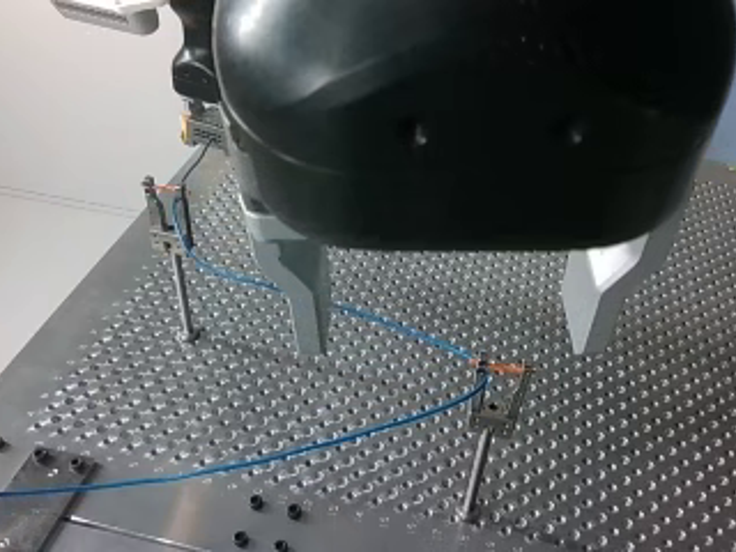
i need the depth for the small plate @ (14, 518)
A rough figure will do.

about 0.51 m

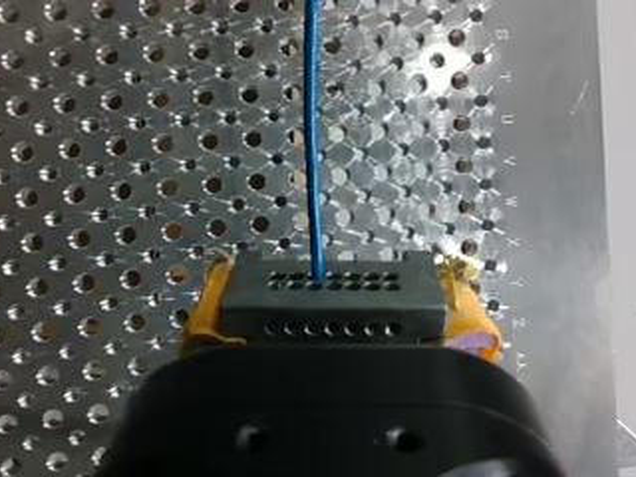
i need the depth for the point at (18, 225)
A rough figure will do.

about 0.28 m

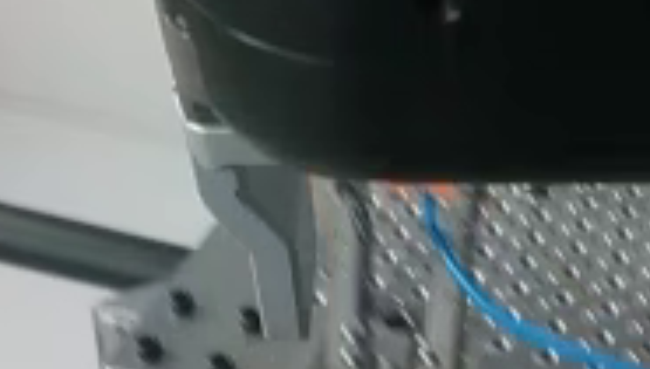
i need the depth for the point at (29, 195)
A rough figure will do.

about 1.78 m

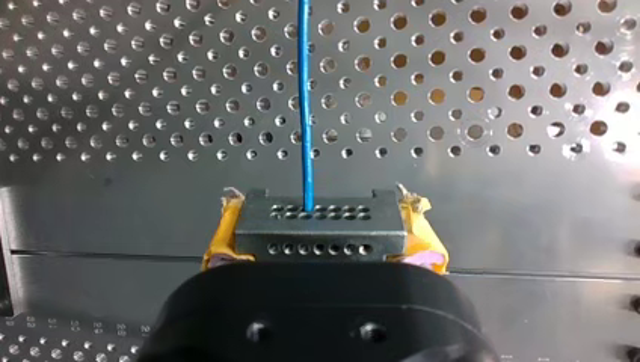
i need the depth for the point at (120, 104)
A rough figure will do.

about 0.32 m

